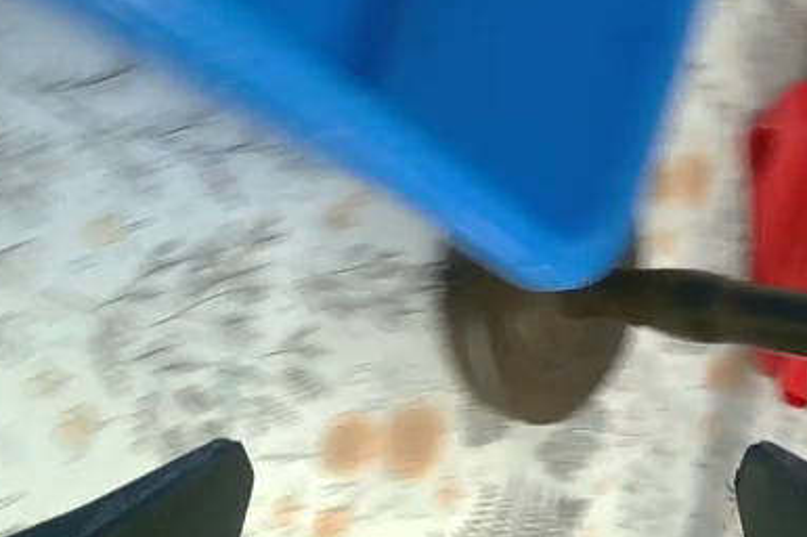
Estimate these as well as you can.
> From the wrist camera view, is the blue bin located at column 455, row 13 on the gripper's left side? (Y/N)
Y
